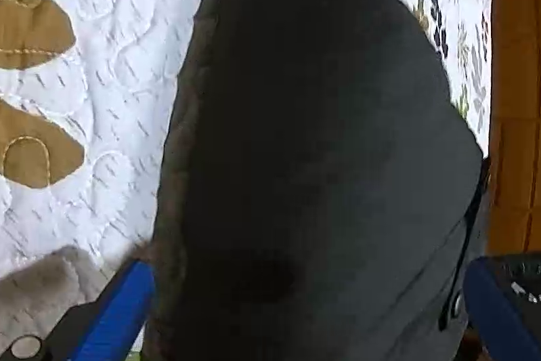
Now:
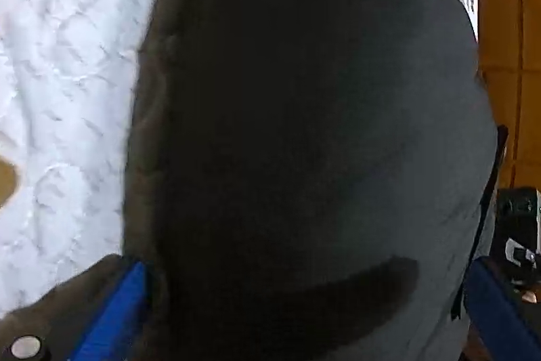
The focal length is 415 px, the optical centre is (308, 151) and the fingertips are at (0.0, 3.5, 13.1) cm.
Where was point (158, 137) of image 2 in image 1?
[186, 146]
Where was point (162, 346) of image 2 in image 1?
[175, 316]
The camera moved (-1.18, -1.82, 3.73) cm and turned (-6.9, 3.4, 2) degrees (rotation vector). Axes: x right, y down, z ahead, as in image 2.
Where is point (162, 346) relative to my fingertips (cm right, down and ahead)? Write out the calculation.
Match in image 1: (175, 316)
Lens distortion: too large to triangulate
Depth by eye ≈ 13.8 cm
Right of the camera ≈ -5.5 cm
Down from the camera ≈ 7.4 cm
Offset = (right, down, depth) - fingertips = (-5.5, 7.4, 13.8) - (0.0, 3.5, 13.1) = (-5.5, 3.9, 0.7) cm
Between the fingers? no
